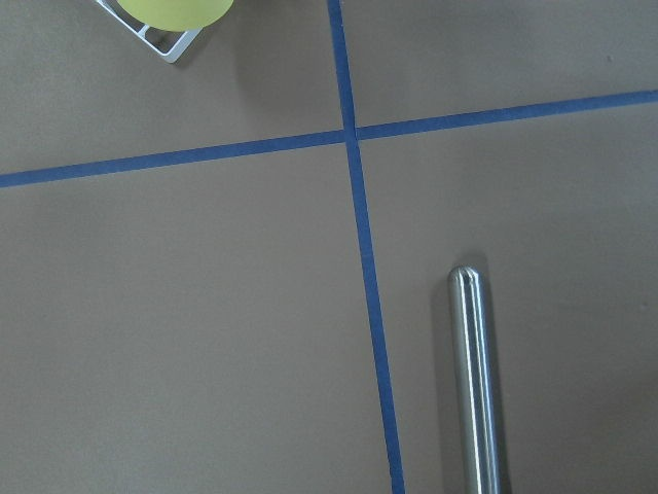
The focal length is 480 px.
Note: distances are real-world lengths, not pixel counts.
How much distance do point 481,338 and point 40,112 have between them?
37.5cm

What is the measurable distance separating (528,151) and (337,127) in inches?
5.82

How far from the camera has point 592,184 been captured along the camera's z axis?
367mm

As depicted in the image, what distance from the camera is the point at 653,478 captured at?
1.207 feet

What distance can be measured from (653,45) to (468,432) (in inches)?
12.96

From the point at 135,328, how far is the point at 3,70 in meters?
0.22

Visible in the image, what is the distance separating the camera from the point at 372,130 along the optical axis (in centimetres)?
36.6

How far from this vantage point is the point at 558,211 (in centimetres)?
36.7

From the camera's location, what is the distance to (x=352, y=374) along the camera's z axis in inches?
14.41

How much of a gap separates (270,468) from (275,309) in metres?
0.12

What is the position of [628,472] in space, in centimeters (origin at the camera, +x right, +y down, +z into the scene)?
(23.2, 17.3, 36.8)

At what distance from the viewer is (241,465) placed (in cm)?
36.6

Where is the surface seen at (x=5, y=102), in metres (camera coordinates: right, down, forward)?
(-0.248, -0.113, 0.364)

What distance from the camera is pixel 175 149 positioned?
1.196 feet

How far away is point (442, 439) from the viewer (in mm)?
367

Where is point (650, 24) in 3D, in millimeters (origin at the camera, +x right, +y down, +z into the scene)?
(248, -174, 367)

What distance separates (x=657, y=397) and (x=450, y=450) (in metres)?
0.17

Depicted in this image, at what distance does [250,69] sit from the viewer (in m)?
0.36
